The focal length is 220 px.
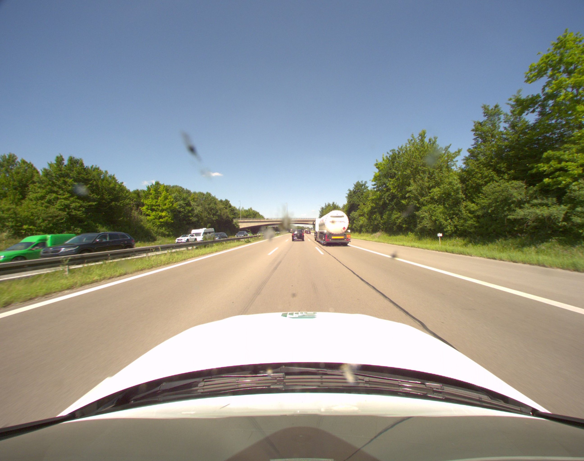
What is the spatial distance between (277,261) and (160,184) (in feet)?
172

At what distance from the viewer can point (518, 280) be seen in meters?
6.36

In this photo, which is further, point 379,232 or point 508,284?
point 379,232

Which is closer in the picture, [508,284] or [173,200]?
[508,284]

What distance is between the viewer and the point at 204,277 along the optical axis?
721 cm

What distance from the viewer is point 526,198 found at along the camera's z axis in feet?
42.9

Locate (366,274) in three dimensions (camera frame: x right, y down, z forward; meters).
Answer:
(2.37, 1.52, 7.40)

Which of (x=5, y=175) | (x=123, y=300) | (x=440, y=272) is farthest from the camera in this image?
(x=5, y=175)

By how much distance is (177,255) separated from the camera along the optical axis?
12115mm

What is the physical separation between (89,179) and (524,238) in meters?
49.4

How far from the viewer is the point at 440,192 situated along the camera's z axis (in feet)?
71.5

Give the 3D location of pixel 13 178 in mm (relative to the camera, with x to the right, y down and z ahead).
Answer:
(-37921, -6761, 29347)

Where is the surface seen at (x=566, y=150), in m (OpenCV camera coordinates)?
(15.32, -4.44, 12.40)

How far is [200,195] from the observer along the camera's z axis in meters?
68.3

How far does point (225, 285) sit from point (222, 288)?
441mm

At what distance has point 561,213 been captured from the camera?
11419 mm

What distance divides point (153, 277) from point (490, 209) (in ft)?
62.8

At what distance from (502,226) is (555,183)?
483cm

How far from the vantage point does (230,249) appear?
721 inches

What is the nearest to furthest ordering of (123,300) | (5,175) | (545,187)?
(123,300) < (545,187) < (5,175)

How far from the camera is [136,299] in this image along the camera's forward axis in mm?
4943

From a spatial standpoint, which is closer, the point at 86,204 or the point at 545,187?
the point at 545,187

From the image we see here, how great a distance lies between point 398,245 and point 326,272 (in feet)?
48.4
